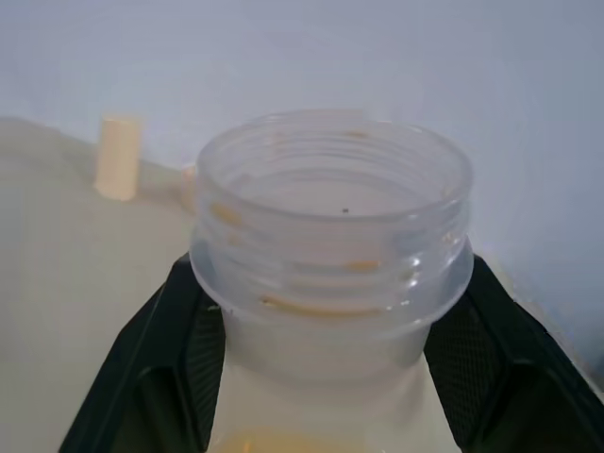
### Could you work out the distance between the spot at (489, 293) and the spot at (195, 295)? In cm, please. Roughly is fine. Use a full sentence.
The Euclidean distance from the spot at (489, 293) to the spot at (195, 295) measures 5 centimetres.

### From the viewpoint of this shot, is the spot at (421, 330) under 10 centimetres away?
yes

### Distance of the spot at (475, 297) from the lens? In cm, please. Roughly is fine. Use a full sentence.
Looking through the camera, the spot at (475, 297) is about 7 centimetres away.

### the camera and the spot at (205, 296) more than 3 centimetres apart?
yes

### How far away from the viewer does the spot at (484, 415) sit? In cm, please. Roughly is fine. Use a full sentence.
In this image, the depth of the spot at (484, 415) is roughly 6 centimetres.

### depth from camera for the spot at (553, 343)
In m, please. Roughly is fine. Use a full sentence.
The distance between the lens and the spot at (553, 343) is 0.06 metres.

